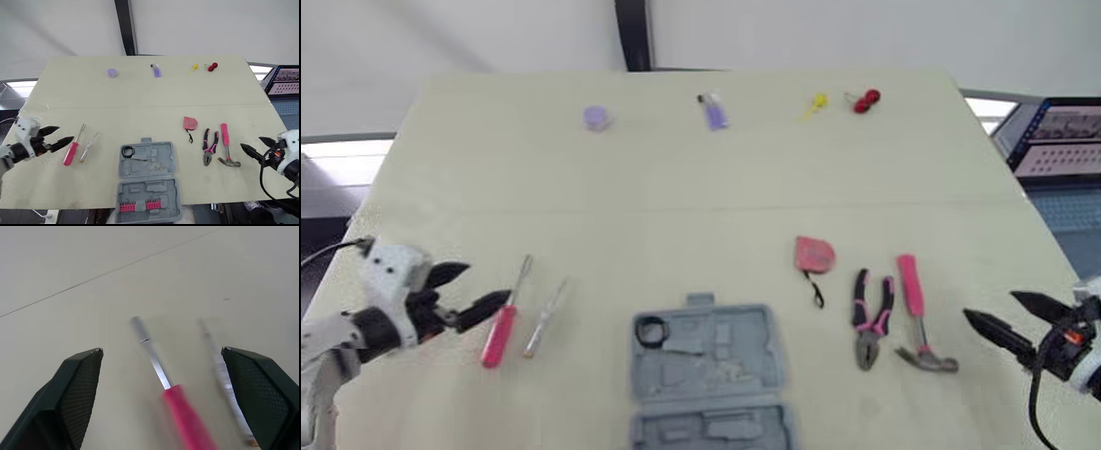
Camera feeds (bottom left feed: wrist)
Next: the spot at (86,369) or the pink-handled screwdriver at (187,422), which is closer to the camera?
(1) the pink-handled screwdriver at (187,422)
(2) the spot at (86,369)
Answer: 2
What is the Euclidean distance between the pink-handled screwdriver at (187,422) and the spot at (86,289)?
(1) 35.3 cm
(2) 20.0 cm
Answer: 2
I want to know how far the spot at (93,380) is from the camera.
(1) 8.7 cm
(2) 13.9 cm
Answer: 1
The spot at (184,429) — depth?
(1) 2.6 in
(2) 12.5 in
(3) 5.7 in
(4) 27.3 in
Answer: 3
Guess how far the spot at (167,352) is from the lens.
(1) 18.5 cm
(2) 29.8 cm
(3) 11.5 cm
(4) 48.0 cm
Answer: 1
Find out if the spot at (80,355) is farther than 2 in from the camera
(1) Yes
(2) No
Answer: 1
